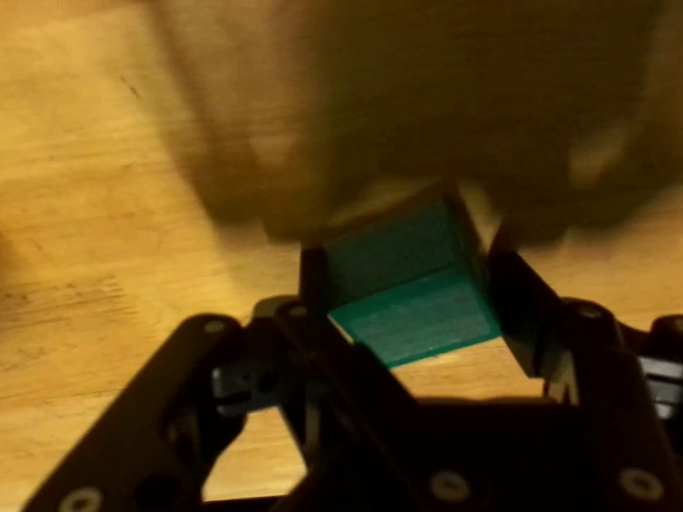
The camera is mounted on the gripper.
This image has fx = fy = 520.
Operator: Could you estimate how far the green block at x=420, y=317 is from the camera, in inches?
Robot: roughly 5.6 inches
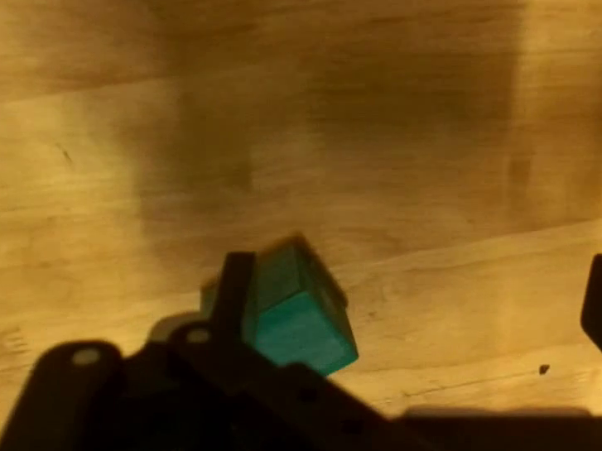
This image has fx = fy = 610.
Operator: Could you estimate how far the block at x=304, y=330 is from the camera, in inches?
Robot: roughly 7.0 inches
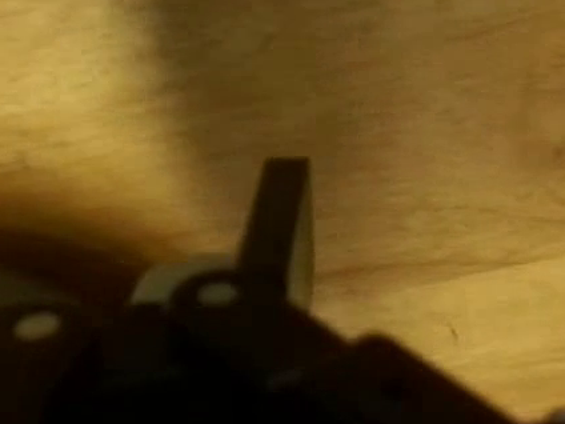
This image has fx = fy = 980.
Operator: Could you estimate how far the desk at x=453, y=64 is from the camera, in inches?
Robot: roughly 9.7 inches
